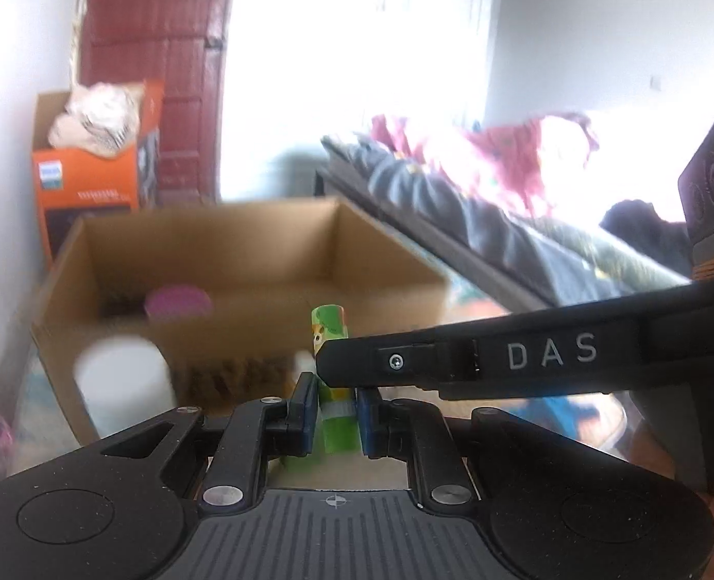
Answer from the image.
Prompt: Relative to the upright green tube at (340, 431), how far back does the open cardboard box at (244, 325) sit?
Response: 95 millimetres

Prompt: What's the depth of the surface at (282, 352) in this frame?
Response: 247 millimetres

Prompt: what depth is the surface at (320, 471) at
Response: 244 millimetres

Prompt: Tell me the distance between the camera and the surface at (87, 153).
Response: 950 millimetres

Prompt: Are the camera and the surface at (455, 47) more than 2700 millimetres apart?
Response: no

